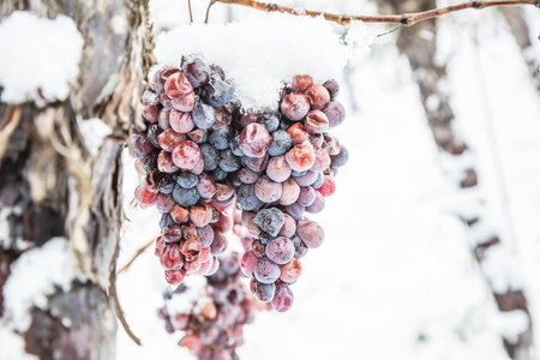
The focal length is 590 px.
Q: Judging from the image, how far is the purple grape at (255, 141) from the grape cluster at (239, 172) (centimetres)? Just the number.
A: 2.5
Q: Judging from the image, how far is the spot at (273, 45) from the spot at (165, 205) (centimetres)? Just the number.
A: 9.5
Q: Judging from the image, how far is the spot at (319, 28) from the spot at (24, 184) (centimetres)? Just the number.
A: 16.7
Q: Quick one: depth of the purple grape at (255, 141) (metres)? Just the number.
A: 0.261
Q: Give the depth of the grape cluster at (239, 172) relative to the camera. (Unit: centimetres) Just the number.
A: 28.1
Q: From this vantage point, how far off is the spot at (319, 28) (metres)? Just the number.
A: 0.300
